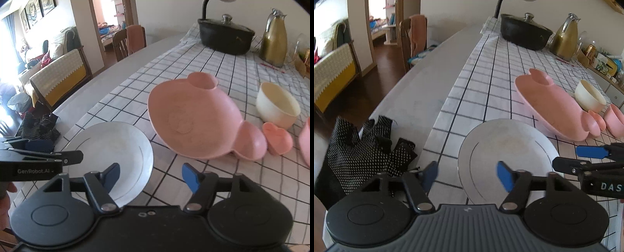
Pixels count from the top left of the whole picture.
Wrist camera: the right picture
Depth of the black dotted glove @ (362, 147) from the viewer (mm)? About 146 millimeters.
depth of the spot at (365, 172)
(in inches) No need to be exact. Depth: 5 inches.
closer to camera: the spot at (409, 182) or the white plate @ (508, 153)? It looks like the spot at (409, 182) is nearer.
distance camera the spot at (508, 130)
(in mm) I'd say 226 millimeters.
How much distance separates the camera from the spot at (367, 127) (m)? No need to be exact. Approximately 0.18 meters.
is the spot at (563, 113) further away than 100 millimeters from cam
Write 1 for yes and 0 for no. 1
